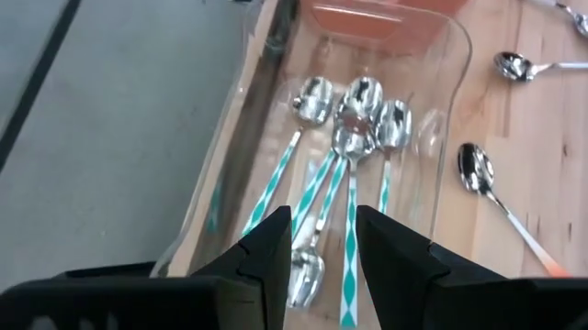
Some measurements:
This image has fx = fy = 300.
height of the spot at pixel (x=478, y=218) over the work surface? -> 0.0 cm.
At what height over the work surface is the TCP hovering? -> 18.1 cm.
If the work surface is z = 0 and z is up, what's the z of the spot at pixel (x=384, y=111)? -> 2.1 cm.
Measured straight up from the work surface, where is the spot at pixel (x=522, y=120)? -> 0.0 cm.
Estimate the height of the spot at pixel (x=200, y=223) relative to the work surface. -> 1.8 cm.
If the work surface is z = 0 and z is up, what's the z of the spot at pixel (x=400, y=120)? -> 2.1 cm.
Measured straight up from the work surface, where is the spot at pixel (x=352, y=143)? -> 1.9 cm.
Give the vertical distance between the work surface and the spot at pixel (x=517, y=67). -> 1.5 cm.
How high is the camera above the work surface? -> 29.2 cm.
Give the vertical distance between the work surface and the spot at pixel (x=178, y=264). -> 1.5 cm.
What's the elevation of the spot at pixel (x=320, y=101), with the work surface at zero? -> 1.7 cm.
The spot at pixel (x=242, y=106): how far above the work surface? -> 1.8 cm.
